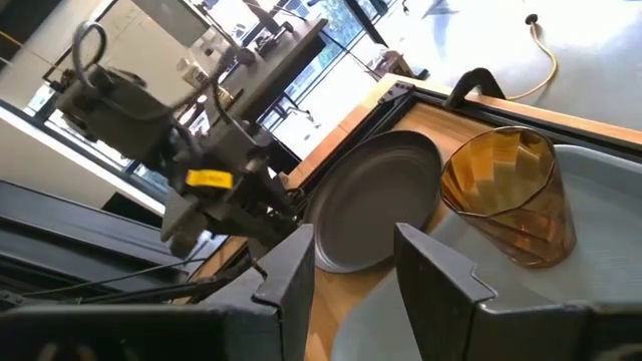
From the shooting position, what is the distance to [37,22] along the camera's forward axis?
8.333ft

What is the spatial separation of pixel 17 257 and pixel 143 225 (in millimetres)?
1081

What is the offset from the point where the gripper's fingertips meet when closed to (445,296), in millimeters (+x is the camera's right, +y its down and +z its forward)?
(15, 7, -39)

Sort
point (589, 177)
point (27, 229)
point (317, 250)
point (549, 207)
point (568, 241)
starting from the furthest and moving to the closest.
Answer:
point (27, 229) > point (317, 250) > point (589, 177) > point (568, 241) > point (549, 207)

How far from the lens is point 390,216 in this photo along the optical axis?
46.3 centimetres

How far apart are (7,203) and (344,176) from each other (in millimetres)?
3067

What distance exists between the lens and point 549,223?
251mm

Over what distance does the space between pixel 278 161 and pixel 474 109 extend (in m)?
0.670

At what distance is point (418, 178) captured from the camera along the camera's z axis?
1.527 feet

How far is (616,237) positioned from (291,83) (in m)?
0.822

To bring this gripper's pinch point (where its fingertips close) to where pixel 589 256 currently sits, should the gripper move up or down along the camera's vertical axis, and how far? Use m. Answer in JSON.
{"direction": "down", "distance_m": 0.046}

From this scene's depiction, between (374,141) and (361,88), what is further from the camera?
(361,88)

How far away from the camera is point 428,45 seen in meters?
2.512

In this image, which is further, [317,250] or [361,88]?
[361,88]

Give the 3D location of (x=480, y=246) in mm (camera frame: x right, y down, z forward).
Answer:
(165, 70, 350)

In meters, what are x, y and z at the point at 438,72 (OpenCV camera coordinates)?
(0.757, -0.740, 2.213)

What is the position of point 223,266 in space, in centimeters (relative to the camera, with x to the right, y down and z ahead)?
(-21.6, 17.5, 67.2)

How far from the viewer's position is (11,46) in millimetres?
2576

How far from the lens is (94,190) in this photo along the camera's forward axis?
3.095m

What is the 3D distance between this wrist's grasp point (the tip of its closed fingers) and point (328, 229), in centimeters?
42.9

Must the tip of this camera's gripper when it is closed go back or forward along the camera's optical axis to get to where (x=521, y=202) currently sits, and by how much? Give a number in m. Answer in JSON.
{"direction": "forward", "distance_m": 0.198}

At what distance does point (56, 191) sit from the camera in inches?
116.99

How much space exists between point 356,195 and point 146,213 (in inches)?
136.13

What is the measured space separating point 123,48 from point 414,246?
318.5cm

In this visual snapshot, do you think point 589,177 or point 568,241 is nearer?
point 568,241

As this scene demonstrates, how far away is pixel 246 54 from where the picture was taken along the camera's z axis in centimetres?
121.4

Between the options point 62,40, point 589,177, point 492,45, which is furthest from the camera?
point 62,40
